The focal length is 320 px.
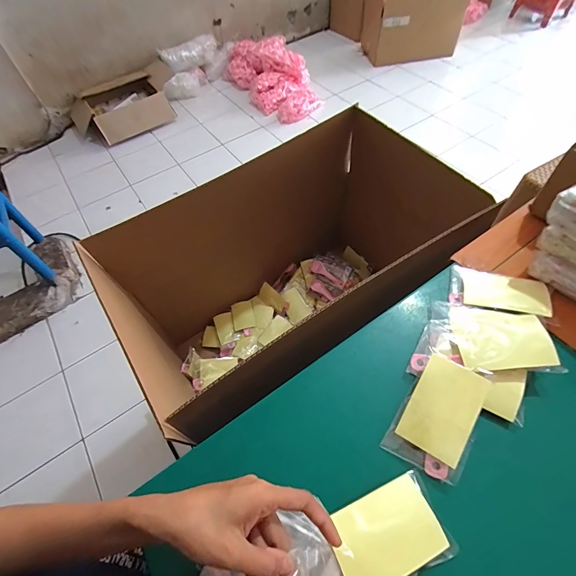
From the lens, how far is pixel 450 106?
2.00 m

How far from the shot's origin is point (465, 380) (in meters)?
0.33

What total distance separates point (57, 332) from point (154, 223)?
42.56 inches

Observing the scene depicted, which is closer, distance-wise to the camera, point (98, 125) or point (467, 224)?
point (467, 224)

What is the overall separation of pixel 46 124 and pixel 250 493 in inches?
96.40

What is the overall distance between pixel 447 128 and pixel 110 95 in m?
2.05

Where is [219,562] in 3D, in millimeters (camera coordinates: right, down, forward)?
(-48, 194, 229)

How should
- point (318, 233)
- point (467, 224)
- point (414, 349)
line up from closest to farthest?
point (414, 349) < point (467, 224) < point (318, 233)

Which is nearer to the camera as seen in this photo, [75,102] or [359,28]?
[75,102]

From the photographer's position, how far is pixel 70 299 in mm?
1402

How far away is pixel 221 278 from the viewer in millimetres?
853

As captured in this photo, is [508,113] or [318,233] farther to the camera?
[508,113]

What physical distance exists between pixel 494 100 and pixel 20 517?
8.470ft

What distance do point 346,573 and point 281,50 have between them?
7.863ft

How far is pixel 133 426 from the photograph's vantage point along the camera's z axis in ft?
3.73

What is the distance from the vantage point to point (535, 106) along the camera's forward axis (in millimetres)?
1844

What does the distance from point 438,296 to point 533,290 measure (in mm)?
110

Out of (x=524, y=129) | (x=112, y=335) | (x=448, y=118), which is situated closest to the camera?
(x=112, y=335)

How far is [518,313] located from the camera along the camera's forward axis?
0.38m

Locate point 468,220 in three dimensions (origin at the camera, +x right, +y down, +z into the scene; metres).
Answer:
(0.278, -0.104, 0.499)

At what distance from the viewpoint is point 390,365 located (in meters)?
0.37

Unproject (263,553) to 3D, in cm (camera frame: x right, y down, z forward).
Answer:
(-1.8, 19.5, 23.8)

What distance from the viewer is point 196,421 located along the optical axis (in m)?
0.39
